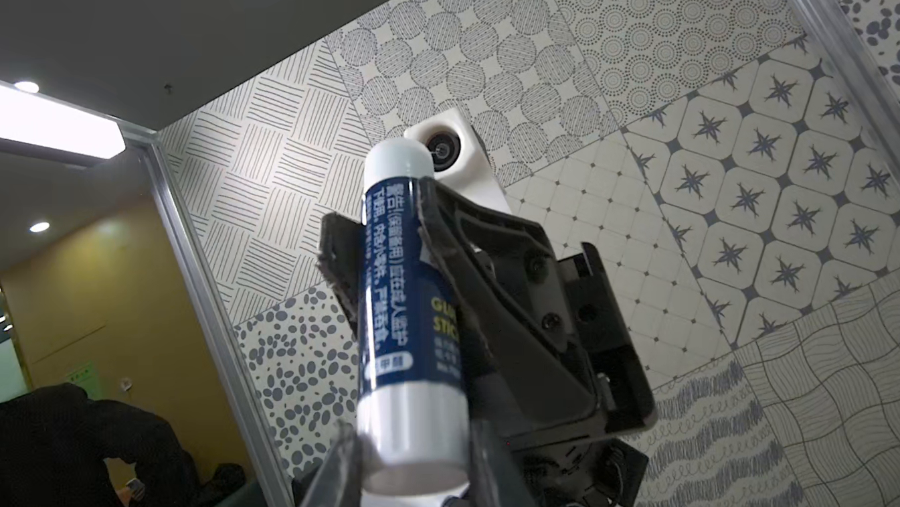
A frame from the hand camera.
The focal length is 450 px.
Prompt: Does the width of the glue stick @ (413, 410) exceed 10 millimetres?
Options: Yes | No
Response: Yes

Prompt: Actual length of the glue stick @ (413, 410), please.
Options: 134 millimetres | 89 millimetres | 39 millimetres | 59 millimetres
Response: 89 millimetres

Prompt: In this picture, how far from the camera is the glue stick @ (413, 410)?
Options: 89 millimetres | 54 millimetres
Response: 89 millimetres

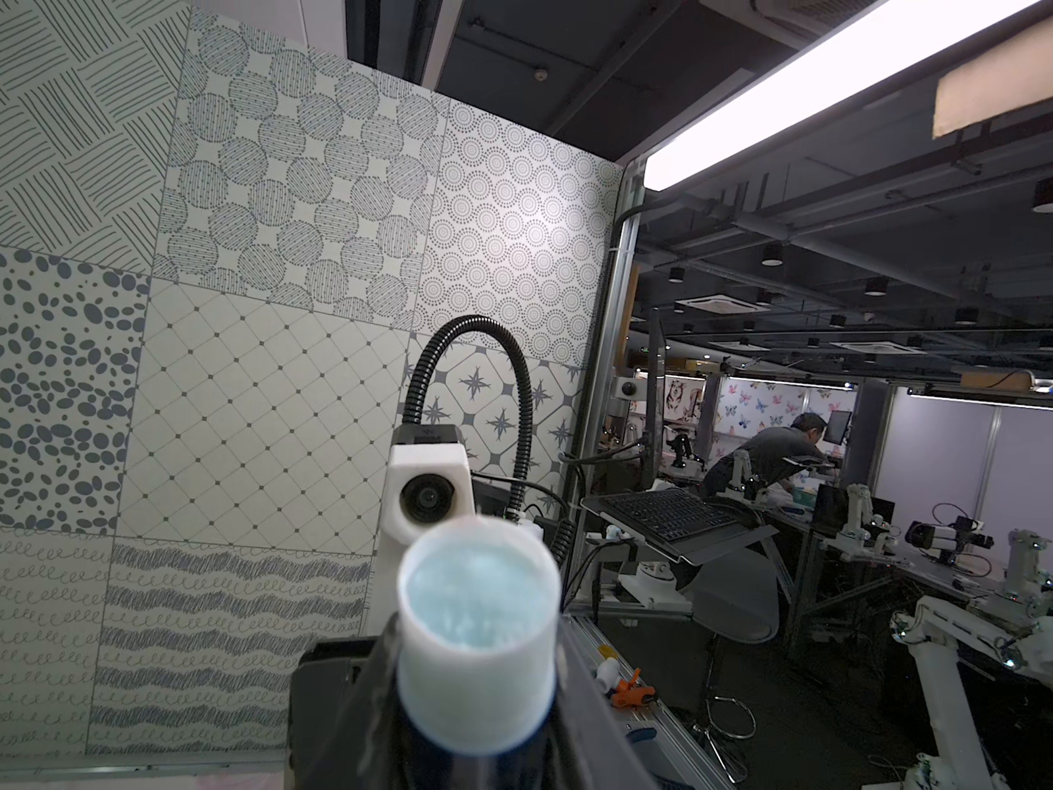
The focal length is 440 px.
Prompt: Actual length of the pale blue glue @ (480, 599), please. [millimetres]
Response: 21 millimetres

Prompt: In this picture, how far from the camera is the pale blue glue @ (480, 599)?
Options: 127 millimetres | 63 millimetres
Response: 63 millimetres

